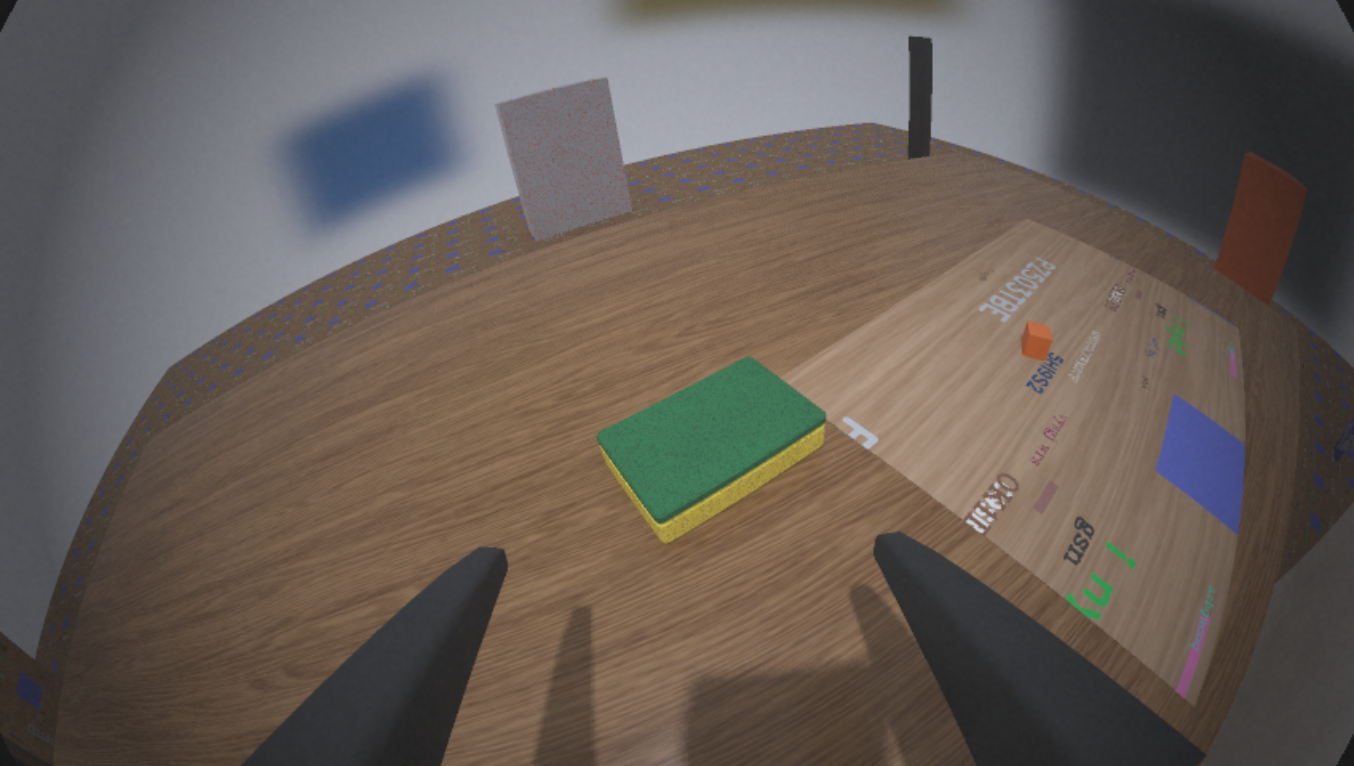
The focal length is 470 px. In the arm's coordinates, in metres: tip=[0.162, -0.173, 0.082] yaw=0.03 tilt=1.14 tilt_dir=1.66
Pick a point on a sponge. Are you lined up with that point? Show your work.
Sponge: pixel (711, 446)
Spot straight below the gripper: (714, 649)
Gap right in the image ≈ 0.008 m
Gap up in the image ≈ 0.093 m
Image right, in the arm's axes = (cos(yaw), sin(yaw)) = (cos(0.03), sin(0.03)) = (1.000, 0.030)
Image up, in the arm's axes = (-sin(yaw), cos(yaw)) = (-0.030, 1.000)
Move = gap right × image right + gap up × image up = 0.008 × (1.000, 0.030) + 0.093 × (-0.030, 1.000) = (0.005, 0.093) m
Target = tip + move = (0.162, -0.173) + (0.005, 0.093) = (0.167, -0.080) m
Distance to move = √(0.005² + 0.093²) = 0.093 m
Lined up (within 0.02 m)? 0.093 ≥ 0.02, so no
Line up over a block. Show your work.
Block: pixel (1037, 340)
Spot straight below the gripper: (714, 649)
Gap right in the image ≈ 0.245 m
Gap up in the image ≈ 0.151 m
Image right, in the arm's axes = (cos(yaw), sin(yaw)) = (cos(0.03), sin(0.03)) = (1.000, 0.030)
Image up, in the arm's axes = (-sin(yaw), cos(yaw)) = (-0.030, 1.000)
Move = gap right × image right + gap up × image up = 0.245 × (1.000, 0.030) + 0.151 × (-0.030, 1.000) = (0.240, 0.158) m
Target = tip + move = (0.162, -0.173) + (0.240, 0.158) = (0.402, -0.015) m
Distance to move = √(0.240² + 0.158²) = 0.287 m
Lined up to begin with (within 0.02 m)? 0.287 ≥ 0.02, so no
